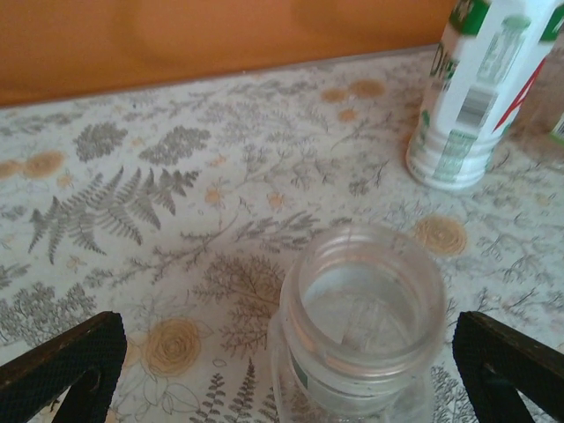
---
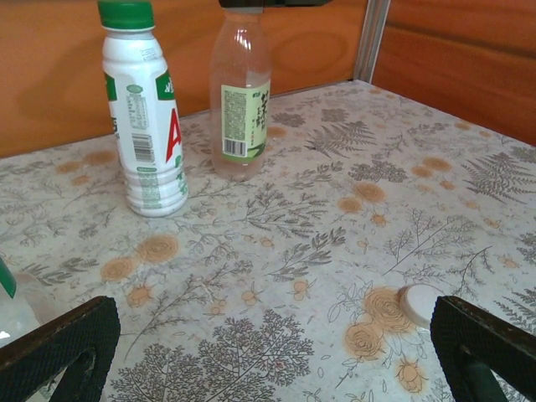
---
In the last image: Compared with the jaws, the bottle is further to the left in the image.
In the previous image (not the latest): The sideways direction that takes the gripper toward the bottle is right.
